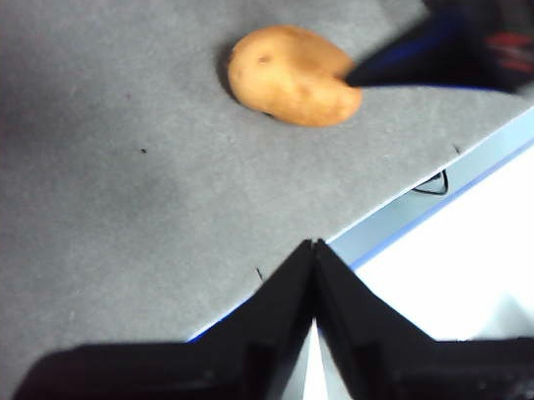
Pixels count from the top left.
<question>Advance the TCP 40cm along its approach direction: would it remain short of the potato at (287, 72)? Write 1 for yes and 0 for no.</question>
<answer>0</answer>
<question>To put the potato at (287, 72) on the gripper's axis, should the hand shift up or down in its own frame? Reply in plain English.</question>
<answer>To aim directly at the potato at (287, 72), the end effector must shift, in its own frame, up.</answer>
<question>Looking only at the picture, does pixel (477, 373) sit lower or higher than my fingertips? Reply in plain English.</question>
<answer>Pixel (477, 373) is lower in the picture.</answer>
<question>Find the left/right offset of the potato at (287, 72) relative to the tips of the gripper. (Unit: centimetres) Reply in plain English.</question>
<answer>Compared with the fingertips, the potato at (287, 72) sits off to the side by 1.7cm to the left.</answer>
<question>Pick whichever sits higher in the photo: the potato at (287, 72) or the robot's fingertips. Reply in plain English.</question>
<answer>The potato at (287, 72) is higher in the photo.</answer>
